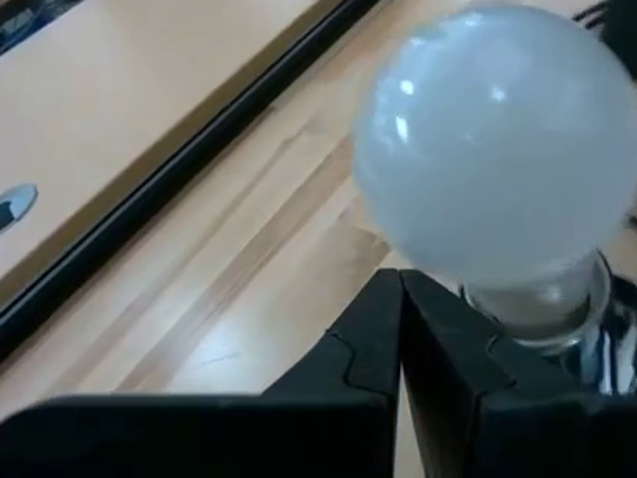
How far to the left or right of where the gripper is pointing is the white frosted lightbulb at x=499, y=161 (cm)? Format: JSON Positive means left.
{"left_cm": -2}
